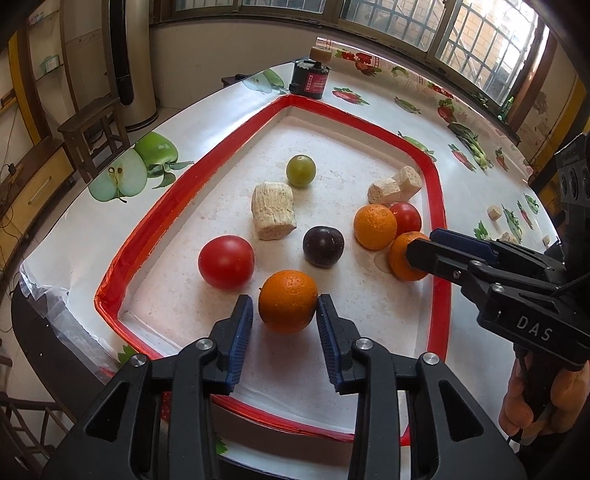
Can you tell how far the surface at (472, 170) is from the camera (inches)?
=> 12.7
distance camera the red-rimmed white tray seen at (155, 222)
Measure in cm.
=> 12.8
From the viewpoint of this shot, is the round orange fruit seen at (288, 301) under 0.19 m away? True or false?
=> true
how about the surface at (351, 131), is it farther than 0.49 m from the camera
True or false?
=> false
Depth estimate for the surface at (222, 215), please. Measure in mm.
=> 166
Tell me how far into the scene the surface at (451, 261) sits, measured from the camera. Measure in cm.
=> 10.5
